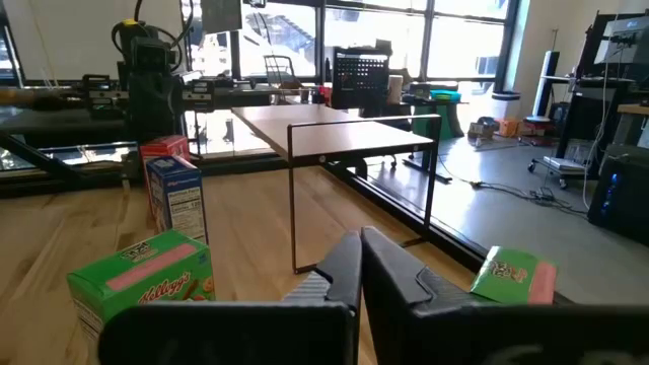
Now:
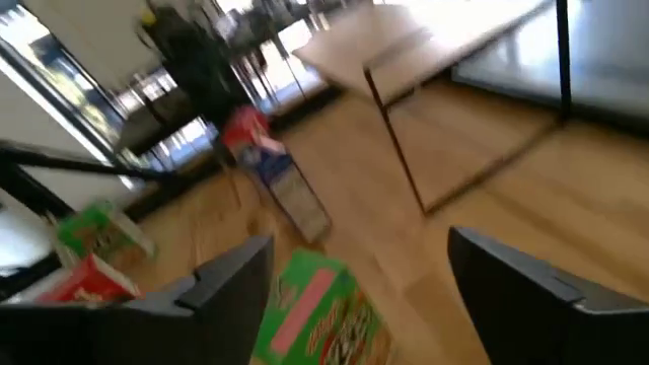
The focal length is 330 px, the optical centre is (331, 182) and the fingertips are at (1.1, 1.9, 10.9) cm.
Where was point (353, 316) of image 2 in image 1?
[197, 297]
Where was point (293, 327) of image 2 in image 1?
[136, 275]
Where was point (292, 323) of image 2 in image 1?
[137, 272]
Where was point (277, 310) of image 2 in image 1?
[128, 261]
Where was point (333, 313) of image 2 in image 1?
[179, 283]
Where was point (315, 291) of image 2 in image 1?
[172, 257]
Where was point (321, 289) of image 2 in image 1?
[178, 257]
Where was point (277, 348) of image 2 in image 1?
[111, 286]
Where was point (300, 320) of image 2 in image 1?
[146, 271]
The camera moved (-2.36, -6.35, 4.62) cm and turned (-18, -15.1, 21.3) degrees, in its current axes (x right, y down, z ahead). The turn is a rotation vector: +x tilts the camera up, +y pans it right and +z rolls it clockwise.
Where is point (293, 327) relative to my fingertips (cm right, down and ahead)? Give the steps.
Match in image 1: (136, 275)
Lens distortion: small
Corrected for the turn = (136, 275) rotated by (18, 15.1, -21.3) degrees = (267, 207)
Shift in y = 207 - 327 = -120 px
Pixels from centre = 207 - 182 = 25 px
Depth = (focal length × move down - pixels from centre × move ahead) / shift = (330 × (-6.35) - 25 × 4.62) / (-120) = (-2095.5 - 115.5) / (-120) = -2211 / (-120) = 18.4 cm
Right of the camera = (x - centre x) × depth / focal length = (293 - 331) × 18.4 / 330 = -2.1 cm
Down from the camera = (y - centre y) × depth / focal length = (327 - 182) × 18.4 / 330 = 8.1 cm
Offset = (right, down, depth) - fingertips = (-2.1, 8.1, 18.4) - (1.1, 1.9, 10.9) = (-3.2, 6.2, 7.5) cm
Would the fingertips close on that exact spot? no
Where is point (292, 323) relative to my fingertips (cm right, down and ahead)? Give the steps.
Match in image 1: (137, 272)
Lens distortion: small
Corrected for the turn = (137, 272) rotated by (18, 15.1, -21.3) degrees = (267, 204)
Shift in y = 204 - 323 = -119 px
Pixels from centre = 204 - 182 = 22 px
Depth = (focal length × move down - pixels from centre × move ahead) / shift = (330 × (-6.35) - 22 × 4.62) / (-119) = (-2095.5 - 101.64) / (-119) = -2197.14 / (-119) = 18.5 cm
Right of the camera = (x - centre x) × depth / focal length = (292 - 331) × 18.5 / 330 = -2.2 cm
Down from the camera = (y - centre y) × depth / focal length = (323 - 182) × 18.5 / 330 = 7.9 cm
Offset = (right, down, depth) - fingertips = (-2.2, 7.9, 18.5) - (1.1, 1.9, 10.9) = (-3.3, 6.0, 7.6) cm
Would the fingertips close on that exact spot? no
